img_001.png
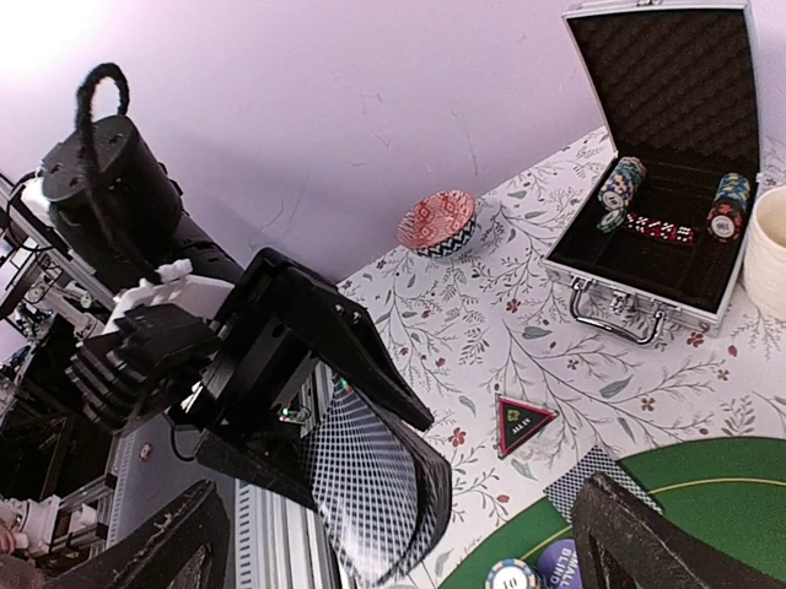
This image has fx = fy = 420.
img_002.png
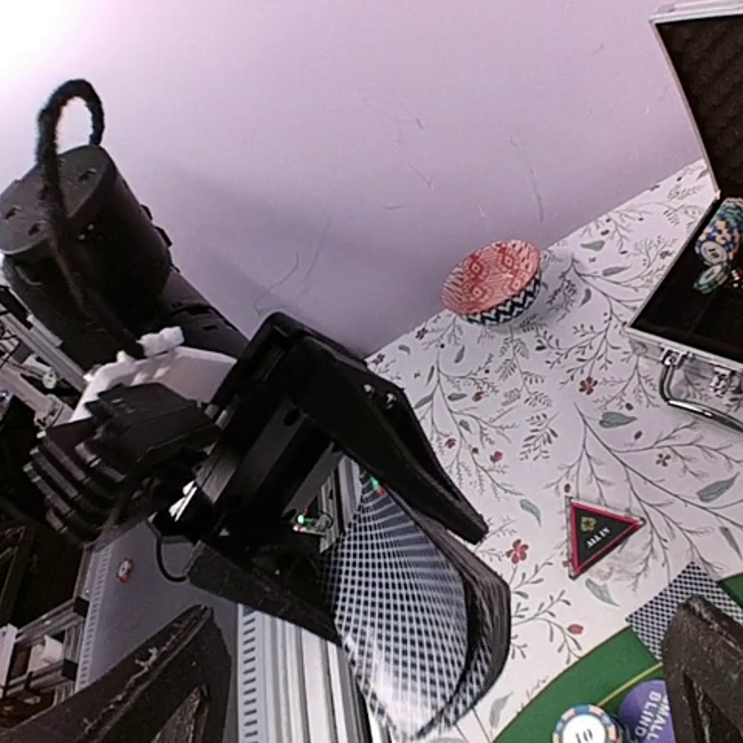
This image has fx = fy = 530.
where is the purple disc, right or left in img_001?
right

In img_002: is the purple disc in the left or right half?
right

